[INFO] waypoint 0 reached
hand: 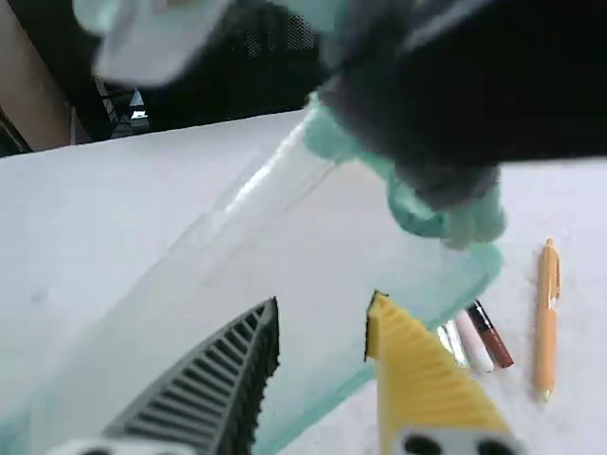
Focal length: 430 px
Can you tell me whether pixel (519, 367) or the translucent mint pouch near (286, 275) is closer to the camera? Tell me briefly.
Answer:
Pixel (519, 367).
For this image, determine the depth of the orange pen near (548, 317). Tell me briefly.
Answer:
30cm.
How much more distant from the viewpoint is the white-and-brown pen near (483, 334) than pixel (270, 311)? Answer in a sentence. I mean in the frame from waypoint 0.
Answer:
The white-and-brown pen near (483, 334) is farther by 17cm.
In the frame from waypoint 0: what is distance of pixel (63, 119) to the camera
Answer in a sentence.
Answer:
It's about 118cm away.
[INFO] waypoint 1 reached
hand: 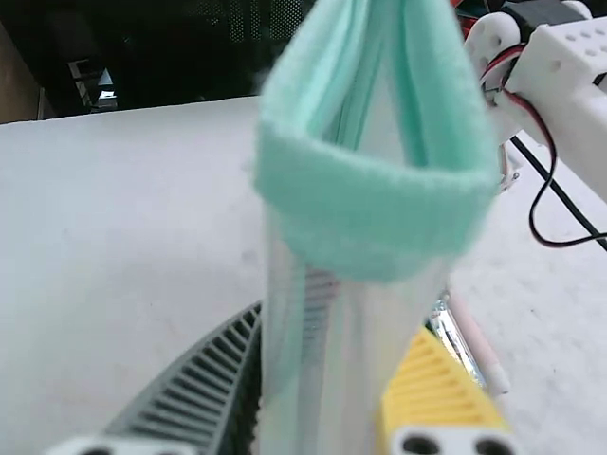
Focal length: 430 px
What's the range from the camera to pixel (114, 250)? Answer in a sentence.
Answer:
Pixel (114, 250) sits about 31cm away.
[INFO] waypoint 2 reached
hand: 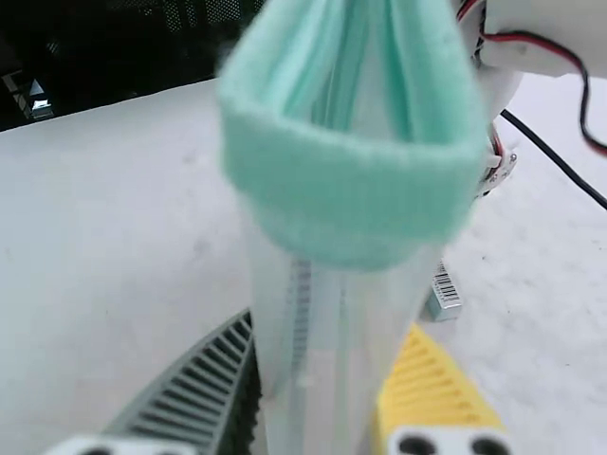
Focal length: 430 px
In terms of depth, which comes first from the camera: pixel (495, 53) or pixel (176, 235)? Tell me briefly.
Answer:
Should be pixel (495, 53).
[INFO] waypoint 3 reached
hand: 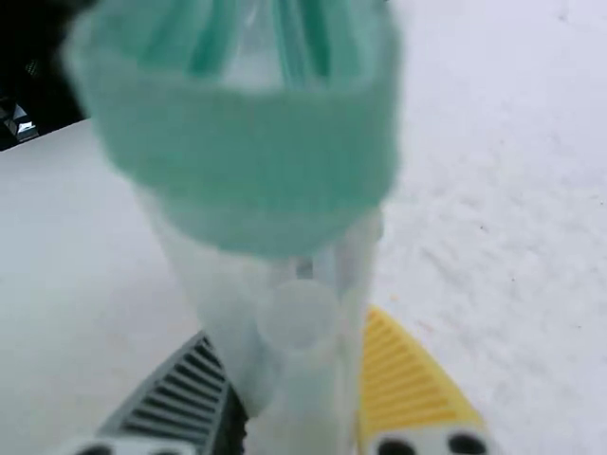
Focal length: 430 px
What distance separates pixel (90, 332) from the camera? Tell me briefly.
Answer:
Maybe 27cm.
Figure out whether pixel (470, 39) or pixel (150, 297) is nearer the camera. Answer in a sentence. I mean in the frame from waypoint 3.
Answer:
It looks like pixel (150, 297) is nearer.
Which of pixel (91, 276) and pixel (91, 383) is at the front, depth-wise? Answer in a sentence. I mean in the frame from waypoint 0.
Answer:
The nearer one is pixel (91, 383).
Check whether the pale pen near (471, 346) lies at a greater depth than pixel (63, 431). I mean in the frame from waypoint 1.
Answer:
yes
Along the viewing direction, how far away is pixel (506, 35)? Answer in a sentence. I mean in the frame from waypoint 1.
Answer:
The depth is 18cm.
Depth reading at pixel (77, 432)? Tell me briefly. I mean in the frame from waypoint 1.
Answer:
Roughly 22cm.
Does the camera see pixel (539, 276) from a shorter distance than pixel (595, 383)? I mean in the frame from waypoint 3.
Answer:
no
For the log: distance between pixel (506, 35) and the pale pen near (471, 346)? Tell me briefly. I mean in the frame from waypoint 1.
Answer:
roughly 17cm
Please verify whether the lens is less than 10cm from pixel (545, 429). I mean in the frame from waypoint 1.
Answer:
no
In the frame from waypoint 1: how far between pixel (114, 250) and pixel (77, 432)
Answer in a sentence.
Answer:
It's about 13cm.
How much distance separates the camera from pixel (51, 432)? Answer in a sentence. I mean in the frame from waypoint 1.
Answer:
That's 22cm.
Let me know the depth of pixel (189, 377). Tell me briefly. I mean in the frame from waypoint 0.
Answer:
About 9cm.
